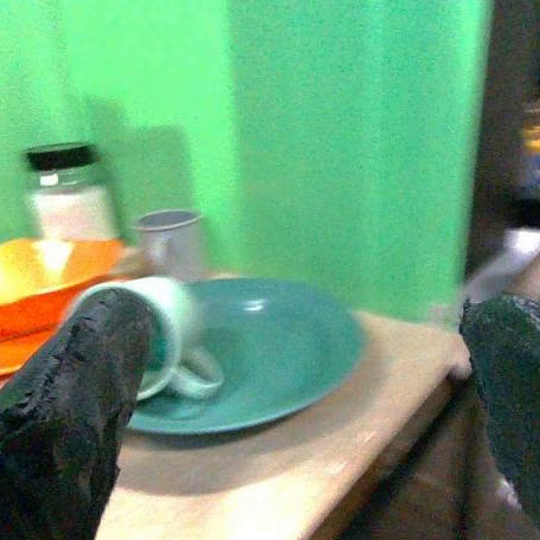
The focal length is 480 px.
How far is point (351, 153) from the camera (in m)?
0.41
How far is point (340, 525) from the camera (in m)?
0.27
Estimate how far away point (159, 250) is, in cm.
50.7
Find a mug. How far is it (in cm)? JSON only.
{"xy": [169, 231], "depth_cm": 51.1}
